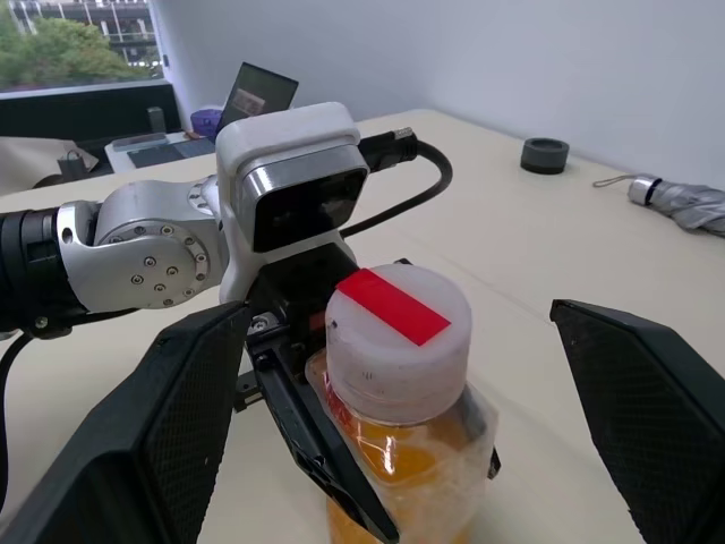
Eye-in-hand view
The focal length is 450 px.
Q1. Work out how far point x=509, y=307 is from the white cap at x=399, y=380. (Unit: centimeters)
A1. My estimate is 30.3 centimeters.

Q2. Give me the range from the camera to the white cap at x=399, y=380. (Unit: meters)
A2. Around 0.113 meters.

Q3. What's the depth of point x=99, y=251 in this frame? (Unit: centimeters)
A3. It's about 21.3 centimeters away.

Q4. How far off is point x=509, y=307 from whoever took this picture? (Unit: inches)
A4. 15.4 inches, roughly.

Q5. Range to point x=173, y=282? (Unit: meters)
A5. About 0.236 meters from the camera.

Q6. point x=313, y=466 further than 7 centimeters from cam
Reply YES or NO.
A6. YES

